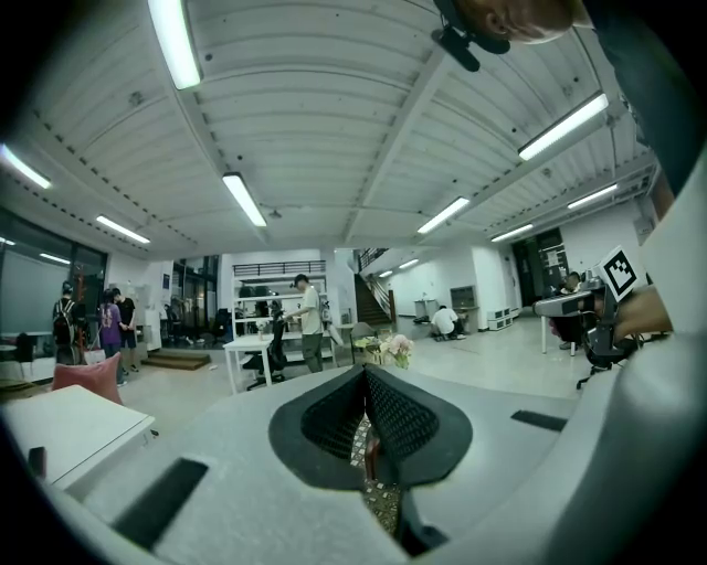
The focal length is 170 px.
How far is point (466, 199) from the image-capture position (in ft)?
6.70

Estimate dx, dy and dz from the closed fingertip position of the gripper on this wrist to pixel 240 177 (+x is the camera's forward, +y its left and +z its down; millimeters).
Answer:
(1218, 1237, -1149)

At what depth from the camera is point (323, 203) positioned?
2.67m

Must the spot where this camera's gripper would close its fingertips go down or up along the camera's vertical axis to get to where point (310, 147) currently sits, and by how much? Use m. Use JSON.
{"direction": "up", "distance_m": 1.567}

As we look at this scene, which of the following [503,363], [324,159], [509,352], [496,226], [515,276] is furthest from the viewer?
[515,276]

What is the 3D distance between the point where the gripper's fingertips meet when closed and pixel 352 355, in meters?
2.99

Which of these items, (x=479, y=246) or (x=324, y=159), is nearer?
(x=324, y=159)

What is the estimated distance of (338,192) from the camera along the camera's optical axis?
242.3 cm

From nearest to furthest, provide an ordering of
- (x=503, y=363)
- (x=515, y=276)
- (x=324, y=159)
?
(x=324, y=159), (x=503, y=363), (x=515, y=276)

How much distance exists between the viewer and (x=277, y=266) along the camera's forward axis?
5.98 meters

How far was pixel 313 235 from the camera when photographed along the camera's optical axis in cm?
390.6

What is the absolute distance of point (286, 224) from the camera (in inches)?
125.04

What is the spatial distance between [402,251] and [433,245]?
1.11m

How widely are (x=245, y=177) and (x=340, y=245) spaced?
2.60 meters

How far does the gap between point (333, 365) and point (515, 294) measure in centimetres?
600.3

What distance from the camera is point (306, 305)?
2.16m

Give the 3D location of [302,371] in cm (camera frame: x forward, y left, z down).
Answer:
(269.8, 103.5, 156.8)

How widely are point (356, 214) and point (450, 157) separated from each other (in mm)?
1739

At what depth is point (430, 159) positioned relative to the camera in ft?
5.88

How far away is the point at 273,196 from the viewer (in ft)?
7.37

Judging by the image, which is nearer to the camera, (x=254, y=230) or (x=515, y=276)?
(x=254, y=230)

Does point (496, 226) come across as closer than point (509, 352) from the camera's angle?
No

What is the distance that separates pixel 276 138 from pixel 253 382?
3.31 meters

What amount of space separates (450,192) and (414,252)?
3081 mm

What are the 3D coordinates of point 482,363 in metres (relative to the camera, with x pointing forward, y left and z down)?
(2.150, -1.920, 1.265)

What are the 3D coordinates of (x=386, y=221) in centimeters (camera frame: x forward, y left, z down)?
(349.7, -56.2, -136.3)

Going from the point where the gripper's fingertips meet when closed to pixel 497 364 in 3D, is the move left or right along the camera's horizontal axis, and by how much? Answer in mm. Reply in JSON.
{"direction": "right", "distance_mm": 2067}
